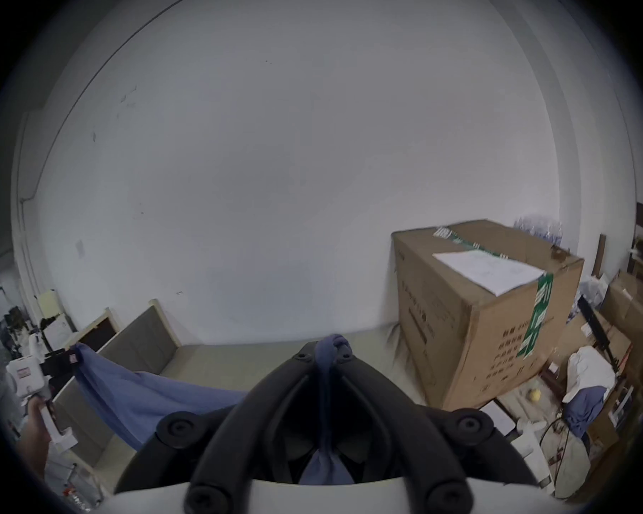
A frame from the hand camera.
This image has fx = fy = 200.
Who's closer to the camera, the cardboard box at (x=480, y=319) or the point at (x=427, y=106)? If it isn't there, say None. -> cardboard box at (x=480, y=319)
